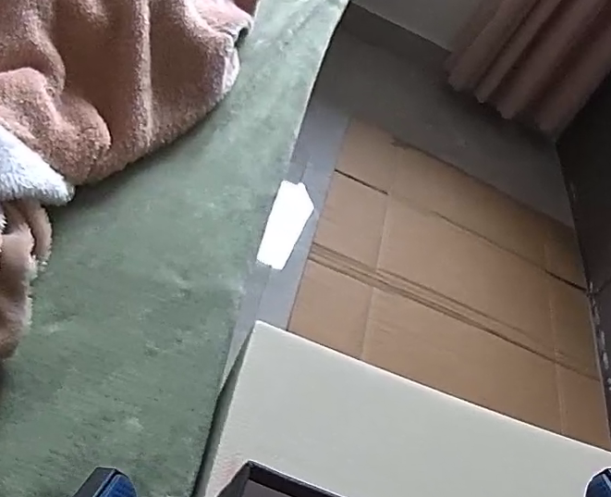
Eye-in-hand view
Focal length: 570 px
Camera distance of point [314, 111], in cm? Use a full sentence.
The estimated depth of point [314, 111] from the camera is 131.6 centimeters.
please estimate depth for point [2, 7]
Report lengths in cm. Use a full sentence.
The z-distance from the camera to point [2, 7] is 30.3 centimeters.
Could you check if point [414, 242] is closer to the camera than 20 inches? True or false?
False.
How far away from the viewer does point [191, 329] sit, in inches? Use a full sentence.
Point [191, 329] lies at roughly 12.0 inches from the camera.
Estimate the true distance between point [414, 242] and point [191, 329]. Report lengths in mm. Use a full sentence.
The Euclidean distance from point [414, 242] to point [191, 329] measures 883 millimeters.
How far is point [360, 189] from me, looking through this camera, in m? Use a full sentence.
The distance between the lens and point [360, 189] is 1.187 meters.
